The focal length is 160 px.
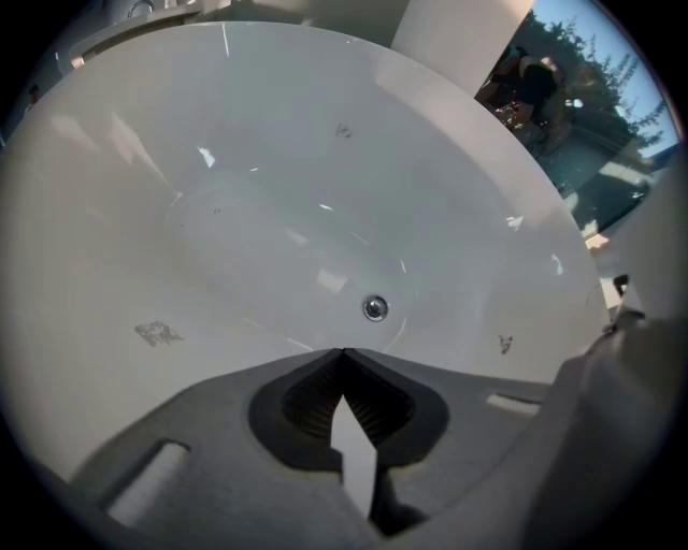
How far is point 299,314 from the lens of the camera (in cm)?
39.4

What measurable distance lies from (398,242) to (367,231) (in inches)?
3.66

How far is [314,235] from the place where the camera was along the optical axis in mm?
441

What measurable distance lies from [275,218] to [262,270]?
15.0 cm

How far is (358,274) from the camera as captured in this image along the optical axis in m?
0.442

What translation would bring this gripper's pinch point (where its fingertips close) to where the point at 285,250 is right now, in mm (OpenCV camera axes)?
(-167, -115, 313)

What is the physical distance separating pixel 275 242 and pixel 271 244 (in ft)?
0.043

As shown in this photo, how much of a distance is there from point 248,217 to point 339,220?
25.9 centimetres

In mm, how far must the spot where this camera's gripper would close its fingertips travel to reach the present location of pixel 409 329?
358

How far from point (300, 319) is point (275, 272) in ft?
0.457

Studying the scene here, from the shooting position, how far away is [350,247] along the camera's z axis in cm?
45.0

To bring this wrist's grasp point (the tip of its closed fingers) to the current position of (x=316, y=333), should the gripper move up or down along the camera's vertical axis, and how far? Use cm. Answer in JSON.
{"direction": "down", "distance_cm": 9.7}

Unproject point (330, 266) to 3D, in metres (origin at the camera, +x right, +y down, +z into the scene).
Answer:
(-0.036, -0.018, 0.436)

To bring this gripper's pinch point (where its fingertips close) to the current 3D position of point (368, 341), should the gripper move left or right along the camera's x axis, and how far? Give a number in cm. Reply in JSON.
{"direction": "right", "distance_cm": 5.5}

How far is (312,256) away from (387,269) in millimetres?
212

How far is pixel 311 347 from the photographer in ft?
1.239

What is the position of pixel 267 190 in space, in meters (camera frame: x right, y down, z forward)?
(-0.224, -0.242, 0.418)

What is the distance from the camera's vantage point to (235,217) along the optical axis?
399 mm

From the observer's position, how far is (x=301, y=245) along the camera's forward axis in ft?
1.419

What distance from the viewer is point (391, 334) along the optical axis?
410mm

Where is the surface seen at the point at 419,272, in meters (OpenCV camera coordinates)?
(0.210, -0.003, 0.425)

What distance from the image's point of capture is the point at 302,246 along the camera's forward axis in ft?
1.420
